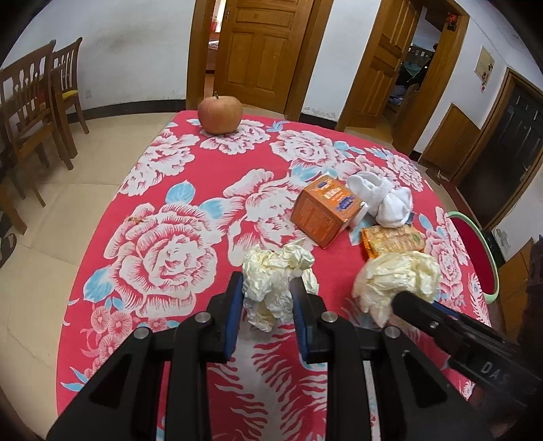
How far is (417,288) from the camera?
0.371ft

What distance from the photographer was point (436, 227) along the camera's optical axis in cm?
27.1

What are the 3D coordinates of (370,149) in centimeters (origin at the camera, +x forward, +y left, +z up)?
(38.9, -21.7, 16.0)

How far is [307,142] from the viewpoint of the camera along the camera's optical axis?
0.338 m

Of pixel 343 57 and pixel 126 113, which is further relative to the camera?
pixel 126 113

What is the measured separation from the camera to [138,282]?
0.462ft

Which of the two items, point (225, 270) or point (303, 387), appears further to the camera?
point (225, 270)

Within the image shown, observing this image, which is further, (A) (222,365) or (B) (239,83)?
(B) (239,83)

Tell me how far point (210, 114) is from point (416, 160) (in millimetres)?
2516

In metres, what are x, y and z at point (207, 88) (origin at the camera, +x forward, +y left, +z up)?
(1.903, 0.693, 1.528)

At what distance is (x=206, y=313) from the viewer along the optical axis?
80 mm

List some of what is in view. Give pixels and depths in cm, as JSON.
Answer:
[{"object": "apple", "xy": [220, 114], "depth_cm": 26.8}, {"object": "orange box", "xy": [323, 210], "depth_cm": 17.5}]

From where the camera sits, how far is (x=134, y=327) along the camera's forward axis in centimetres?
11.7

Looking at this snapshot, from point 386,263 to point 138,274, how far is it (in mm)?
190

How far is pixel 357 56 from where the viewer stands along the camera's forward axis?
3.729 feet

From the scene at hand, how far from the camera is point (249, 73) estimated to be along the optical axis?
1.577 metres

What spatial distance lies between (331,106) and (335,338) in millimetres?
1881

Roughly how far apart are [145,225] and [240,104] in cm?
23.0
